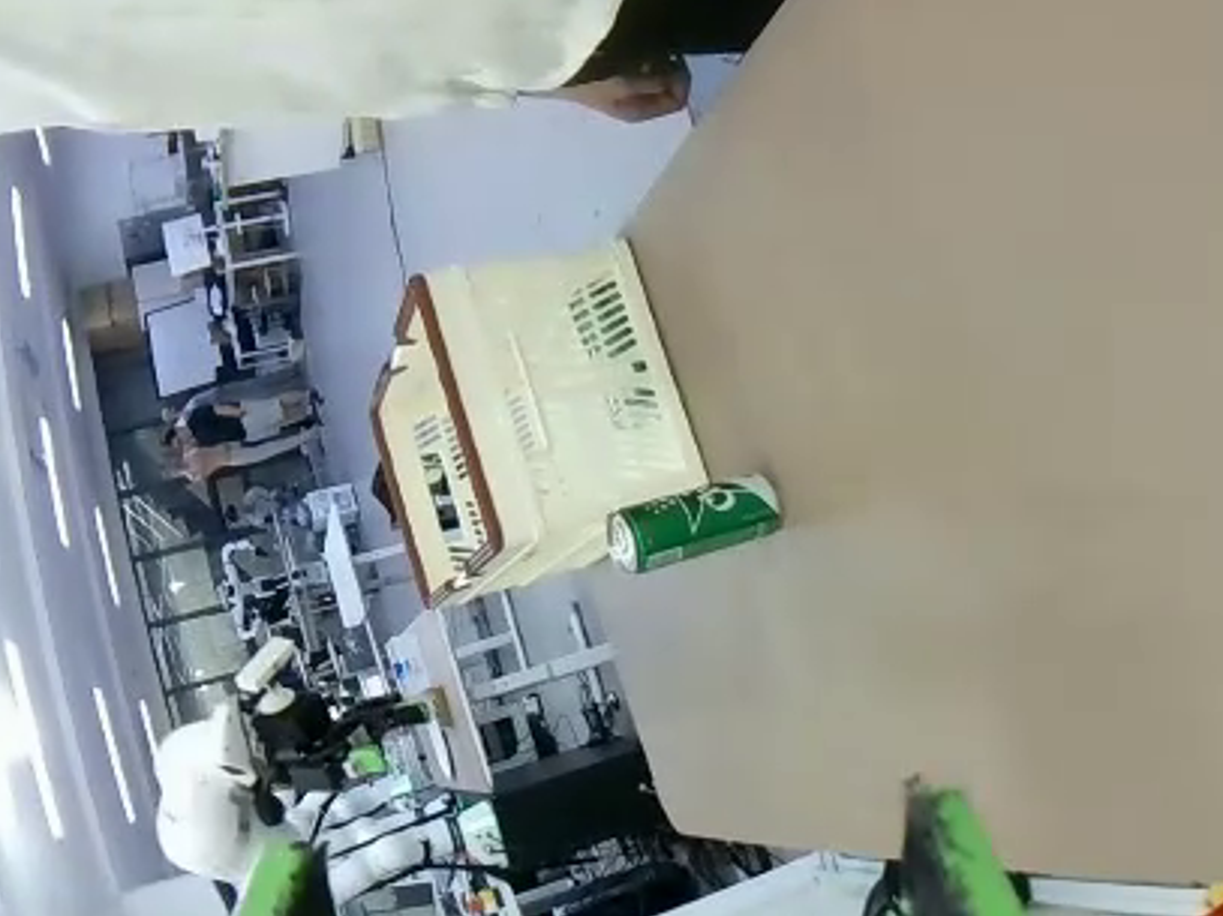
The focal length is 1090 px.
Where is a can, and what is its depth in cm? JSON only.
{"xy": [734, 512], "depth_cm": 83.1}
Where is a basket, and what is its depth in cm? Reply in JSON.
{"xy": [527, 415], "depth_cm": 90.9}
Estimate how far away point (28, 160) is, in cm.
506.3
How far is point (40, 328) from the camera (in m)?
5.06
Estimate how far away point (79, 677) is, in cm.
492.4
